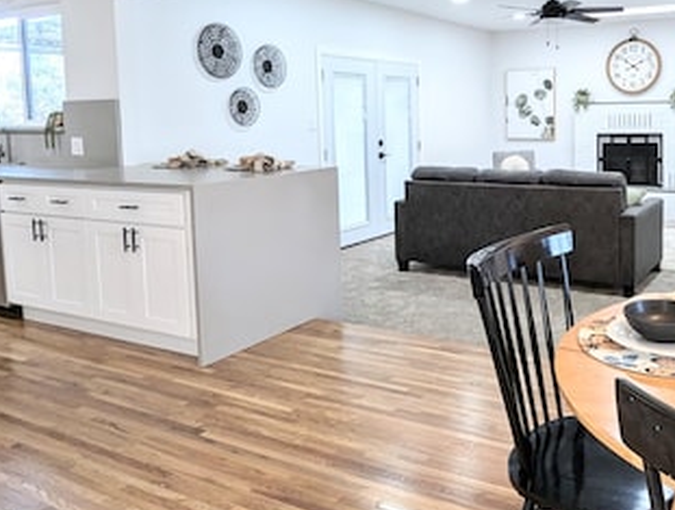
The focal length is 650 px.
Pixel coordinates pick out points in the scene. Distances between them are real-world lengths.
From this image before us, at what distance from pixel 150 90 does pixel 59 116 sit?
2.64ft

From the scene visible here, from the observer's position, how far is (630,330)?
144cm

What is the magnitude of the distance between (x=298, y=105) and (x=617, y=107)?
445 centimetres

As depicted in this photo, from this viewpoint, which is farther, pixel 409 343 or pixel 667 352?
pixel 409 343

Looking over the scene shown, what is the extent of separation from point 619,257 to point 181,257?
2873 millimetres

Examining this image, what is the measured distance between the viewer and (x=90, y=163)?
16.4 ft

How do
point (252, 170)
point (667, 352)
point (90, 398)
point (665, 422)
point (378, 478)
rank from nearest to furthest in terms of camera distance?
point (665, 422) → point (667, 352) → point (378, 478) → point (90, 398) → point (252, 170)

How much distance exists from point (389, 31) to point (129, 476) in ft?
18.6

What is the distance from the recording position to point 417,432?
270cm

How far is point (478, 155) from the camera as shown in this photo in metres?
8.93

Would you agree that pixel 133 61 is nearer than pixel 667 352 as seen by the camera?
No

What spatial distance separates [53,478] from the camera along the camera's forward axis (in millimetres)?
2672

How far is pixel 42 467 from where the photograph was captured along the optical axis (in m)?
2.76

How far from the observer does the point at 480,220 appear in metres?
5.02

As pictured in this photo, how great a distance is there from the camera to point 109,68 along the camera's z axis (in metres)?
4.70

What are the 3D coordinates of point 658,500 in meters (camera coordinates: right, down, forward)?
(0.40, 0.30, 0.78)

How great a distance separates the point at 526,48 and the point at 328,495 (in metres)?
7.76

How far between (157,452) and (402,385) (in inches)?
41.3

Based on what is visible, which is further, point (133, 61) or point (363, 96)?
point (363, 96)

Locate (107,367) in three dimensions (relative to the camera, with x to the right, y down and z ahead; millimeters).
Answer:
(-1106, 533, 3708)

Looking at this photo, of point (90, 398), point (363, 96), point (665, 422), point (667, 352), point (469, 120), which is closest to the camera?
point (665, 422)

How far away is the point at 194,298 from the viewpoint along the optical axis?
11.7 ft

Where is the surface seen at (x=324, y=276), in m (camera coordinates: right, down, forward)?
(-0.05, 0.12, 4.26)
